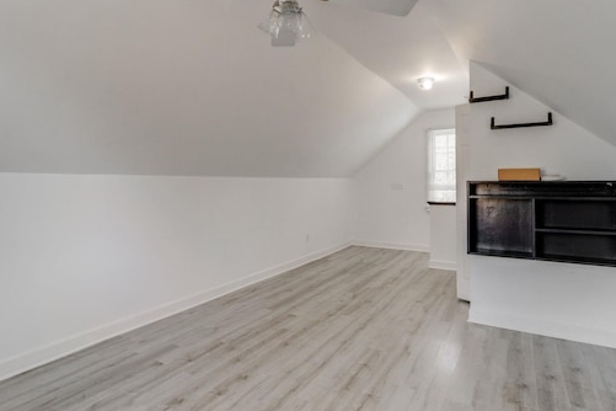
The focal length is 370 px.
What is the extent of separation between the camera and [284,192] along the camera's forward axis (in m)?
5.18

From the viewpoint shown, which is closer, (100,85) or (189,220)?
(100,85)

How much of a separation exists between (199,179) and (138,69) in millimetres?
1689

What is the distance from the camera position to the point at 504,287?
331 cm

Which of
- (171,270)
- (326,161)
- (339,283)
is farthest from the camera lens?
(326,161)

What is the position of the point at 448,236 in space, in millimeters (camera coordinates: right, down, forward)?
(1952, 429, 5227)

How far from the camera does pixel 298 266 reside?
17.8 feet

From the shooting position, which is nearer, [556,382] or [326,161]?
[556,382]

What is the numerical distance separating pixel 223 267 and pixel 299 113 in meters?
1.89

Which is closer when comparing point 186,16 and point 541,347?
point 186,16

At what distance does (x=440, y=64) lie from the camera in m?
3.73

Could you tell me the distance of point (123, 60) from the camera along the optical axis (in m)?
2.09

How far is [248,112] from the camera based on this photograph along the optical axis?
3241 millimetres

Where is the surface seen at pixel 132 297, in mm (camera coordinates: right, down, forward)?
(-1531, 790, 3198)

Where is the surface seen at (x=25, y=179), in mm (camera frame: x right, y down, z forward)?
(-1945, -184, 2473)

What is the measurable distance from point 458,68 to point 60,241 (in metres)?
3.99

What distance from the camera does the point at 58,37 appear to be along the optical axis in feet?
5.88

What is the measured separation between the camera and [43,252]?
2595 mm

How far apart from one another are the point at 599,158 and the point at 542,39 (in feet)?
5.43

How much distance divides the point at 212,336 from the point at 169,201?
1.31m

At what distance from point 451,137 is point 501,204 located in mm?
3316

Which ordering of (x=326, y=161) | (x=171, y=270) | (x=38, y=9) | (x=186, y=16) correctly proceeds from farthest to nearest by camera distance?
1. (x=326, y=161)
2. (x=171, y=270)
3. (x=186, y=16)
4. (x=38, y=9)

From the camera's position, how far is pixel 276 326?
128 inches
